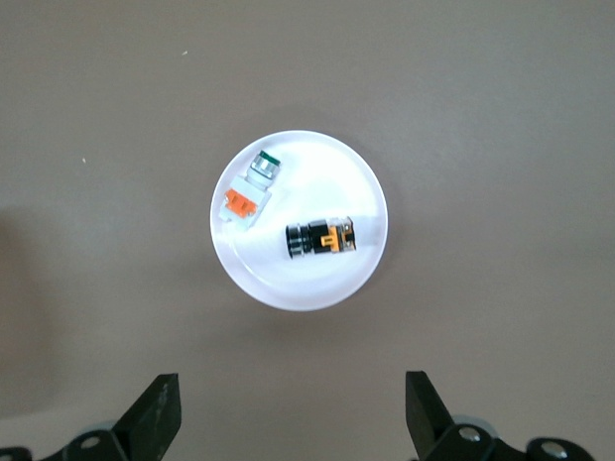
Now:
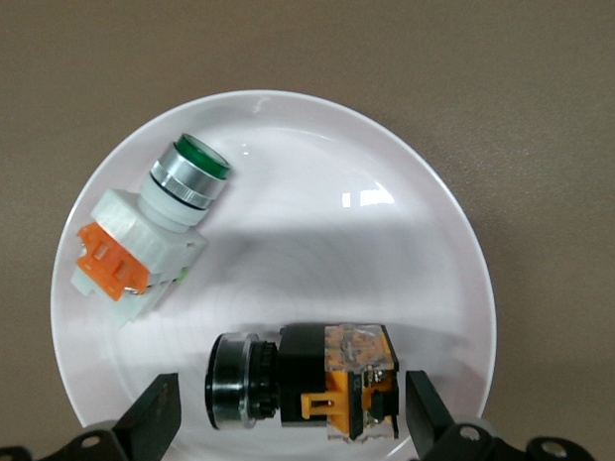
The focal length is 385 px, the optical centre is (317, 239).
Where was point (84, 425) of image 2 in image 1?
[231, 275]
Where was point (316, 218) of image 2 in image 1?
[316, 178]
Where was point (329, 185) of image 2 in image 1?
[320, 164]
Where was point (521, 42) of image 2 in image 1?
[385, 101]
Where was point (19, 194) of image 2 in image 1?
[180, 184]
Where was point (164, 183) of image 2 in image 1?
[258, 170]
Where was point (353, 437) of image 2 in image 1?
[340, 251]
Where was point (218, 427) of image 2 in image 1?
[293, 258]
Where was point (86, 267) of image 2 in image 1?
[229, 207]
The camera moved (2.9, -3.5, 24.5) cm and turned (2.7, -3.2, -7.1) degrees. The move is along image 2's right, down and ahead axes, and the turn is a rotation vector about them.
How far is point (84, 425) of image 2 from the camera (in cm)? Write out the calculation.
Match in image 1: (231, 275)
Lens distortion: small
Without the rotation = (231, 275) rotated by (-2.7, 3.2, 7.1) degrees = (248, 283)
Shift in x = 248 - 84 = 164 px
Pixels from centre = 248 - 317 = -69 px
Depth = (focal length * move right - pixels from centre * move ahead) / shift = (385 * 2.9 - (-69) * 24.5) / 164 = (1116.5 - (-1690.5)) / 164 = 2807 / 164 = 17.1 cm
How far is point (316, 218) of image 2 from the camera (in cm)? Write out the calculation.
Match in image 1: (316, 178)
Lens distortion: small
Without the rotation = (316, 178) rotated by (-2.7, 3.2, 7.1) degrees = (344, 198)
Shift in x = 344 - 316 = 28 px
Pixels from centre = 344 - 317 = 27 px
Depth = (focal length * move right - pixels from centre * move ahead) / shift = (385 * 2.9 - 27 * 24.5) / 28 = (1116.5 - 661.5) / 28 = 455 / 28 = 16.2 cm
